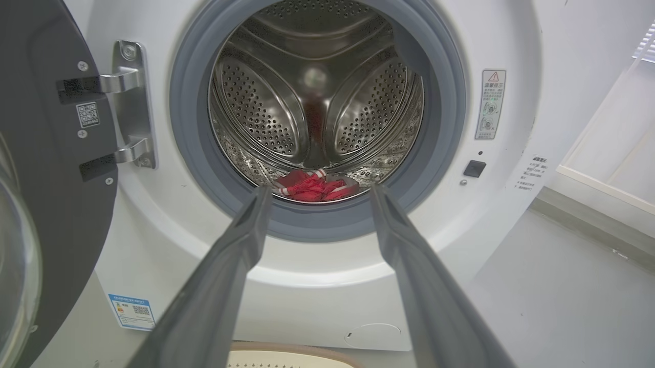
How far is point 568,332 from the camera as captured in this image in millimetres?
720

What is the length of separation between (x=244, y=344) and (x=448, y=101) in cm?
46.0

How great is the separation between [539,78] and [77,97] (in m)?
0.45

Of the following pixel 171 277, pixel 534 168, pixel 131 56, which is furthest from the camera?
pixel 171 277

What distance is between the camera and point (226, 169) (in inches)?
14.87

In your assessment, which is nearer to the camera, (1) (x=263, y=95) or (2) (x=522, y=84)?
(2) (x=522, y=84)

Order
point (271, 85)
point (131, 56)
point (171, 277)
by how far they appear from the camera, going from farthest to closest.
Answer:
point (271, 85), point (171, 277), point (131, 56)

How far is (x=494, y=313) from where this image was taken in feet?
2.39

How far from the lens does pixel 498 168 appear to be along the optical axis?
0.33 meters

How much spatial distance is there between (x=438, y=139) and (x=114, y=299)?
0.58 metres

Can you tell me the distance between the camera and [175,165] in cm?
31.6

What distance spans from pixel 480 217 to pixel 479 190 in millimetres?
38

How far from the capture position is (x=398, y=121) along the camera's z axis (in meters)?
0.70

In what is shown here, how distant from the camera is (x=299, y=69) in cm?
61.8

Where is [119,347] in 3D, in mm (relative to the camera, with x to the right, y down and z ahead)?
(-402, 332, 471)

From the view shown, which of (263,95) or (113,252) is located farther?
(263,95)

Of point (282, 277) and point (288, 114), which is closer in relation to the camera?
point (282, 277)

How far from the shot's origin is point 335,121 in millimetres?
698

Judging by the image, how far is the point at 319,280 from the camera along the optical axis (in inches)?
16.52

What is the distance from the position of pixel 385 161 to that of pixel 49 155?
0.61 meters

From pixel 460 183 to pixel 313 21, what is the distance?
0.47 m

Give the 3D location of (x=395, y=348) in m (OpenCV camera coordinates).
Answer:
(0.156, 0.382, 0.553)

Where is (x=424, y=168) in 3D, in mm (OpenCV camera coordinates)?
(131, -12, 333)
